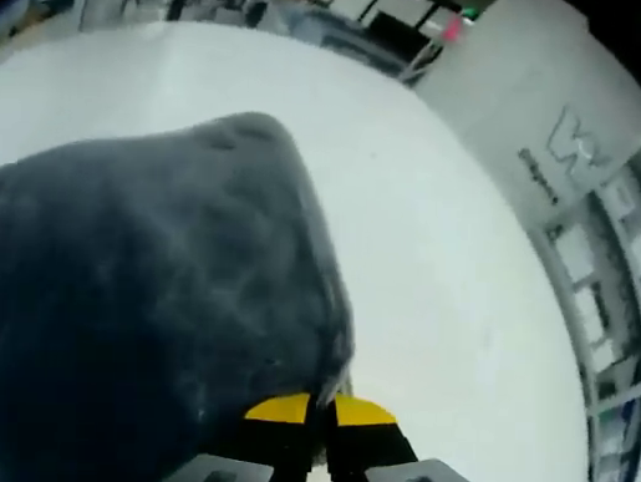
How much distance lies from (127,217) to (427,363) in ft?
0.69

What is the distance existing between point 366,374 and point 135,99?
0.957ft

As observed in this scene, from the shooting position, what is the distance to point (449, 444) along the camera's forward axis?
0.442ft

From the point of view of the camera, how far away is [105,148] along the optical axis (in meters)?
0.12

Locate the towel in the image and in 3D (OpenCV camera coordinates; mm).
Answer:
(122, 325), at (-83, 33, 84)

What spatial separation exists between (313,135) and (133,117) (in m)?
0.17

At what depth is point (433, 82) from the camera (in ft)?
8.28

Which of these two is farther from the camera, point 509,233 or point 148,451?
point 509,233

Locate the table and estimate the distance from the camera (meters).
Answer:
[446,300], 0.216 meters

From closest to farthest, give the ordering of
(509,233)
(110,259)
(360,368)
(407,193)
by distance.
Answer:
(110,259) → (360,368) → (407,193) → (509,233)

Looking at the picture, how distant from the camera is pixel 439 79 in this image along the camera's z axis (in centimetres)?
245.0

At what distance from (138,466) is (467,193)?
1.747ft

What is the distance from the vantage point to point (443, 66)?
7.754 ft

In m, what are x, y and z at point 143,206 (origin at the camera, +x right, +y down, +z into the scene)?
(-0.088, -0.020, 0.111)

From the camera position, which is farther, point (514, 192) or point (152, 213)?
point (514, 192)

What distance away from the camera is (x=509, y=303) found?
29.8 centimetres

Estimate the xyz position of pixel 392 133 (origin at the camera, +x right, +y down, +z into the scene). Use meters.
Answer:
(0.112, -0.170, 0.382)

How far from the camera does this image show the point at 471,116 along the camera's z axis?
91.54 inches

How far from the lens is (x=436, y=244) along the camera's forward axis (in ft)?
0.84
